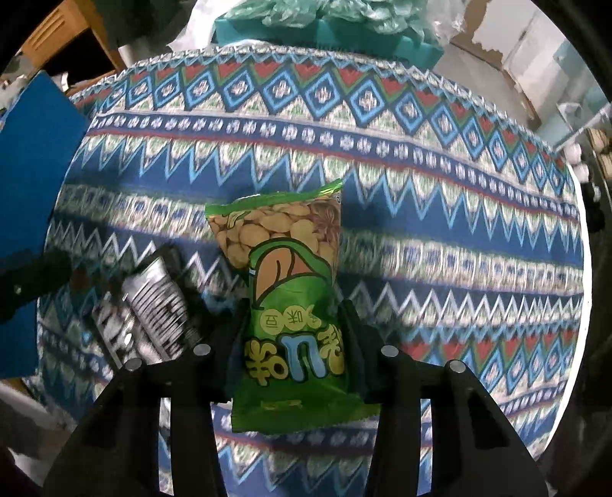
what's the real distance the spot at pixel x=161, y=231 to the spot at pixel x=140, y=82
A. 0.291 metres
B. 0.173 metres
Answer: B
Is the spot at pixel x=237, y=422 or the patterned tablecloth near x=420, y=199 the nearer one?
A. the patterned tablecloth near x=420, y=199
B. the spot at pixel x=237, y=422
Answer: B
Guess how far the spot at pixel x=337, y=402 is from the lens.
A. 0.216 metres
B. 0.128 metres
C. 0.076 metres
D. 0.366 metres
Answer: C
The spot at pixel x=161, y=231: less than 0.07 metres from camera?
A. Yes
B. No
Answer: B
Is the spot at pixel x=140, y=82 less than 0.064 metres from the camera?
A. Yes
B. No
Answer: B
